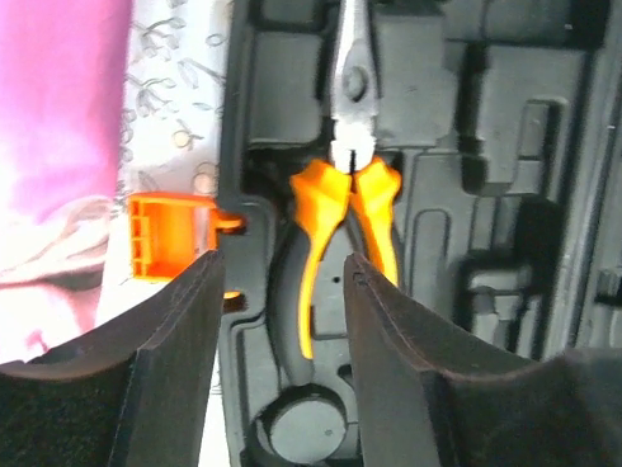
Input: Approach-axis distance from fingertips to the orange latch, please.
Output: Approx. 44 mm
Input: Is the robot's tool lined up with the black tool case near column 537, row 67, allowing 48 mm of error?
Output: No
Input: how far is the orange latch off the gripper centerline, left or right?
Output: Left 49 mm
